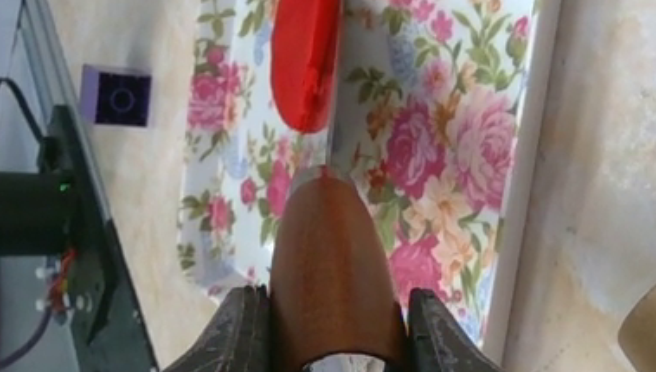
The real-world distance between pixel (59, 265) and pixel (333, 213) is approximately 48.5 centimetres.
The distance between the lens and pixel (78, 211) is 54.7 centimetres.
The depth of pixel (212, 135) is 36.5 centimetres.
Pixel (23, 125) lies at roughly 73.9 centimetres from the camera.
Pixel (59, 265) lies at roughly 58.7 centimetres from the camera.
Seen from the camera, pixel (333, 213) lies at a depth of 15.2 centimetres.
